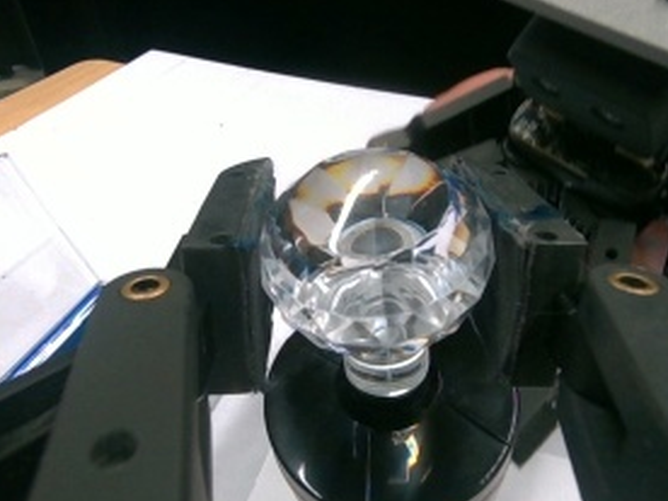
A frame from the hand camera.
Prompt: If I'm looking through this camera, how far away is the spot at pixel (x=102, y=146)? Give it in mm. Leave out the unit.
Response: 439

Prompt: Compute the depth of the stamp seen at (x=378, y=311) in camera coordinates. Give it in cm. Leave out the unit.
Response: 8.4

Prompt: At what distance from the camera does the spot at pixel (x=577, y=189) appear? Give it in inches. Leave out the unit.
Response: 6.2

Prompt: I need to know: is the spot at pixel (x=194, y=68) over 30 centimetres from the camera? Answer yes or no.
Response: yes

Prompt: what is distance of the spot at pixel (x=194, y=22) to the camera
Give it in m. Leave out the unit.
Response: 1.065

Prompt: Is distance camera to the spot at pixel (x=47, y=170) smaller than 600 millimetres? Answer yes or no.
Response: yes

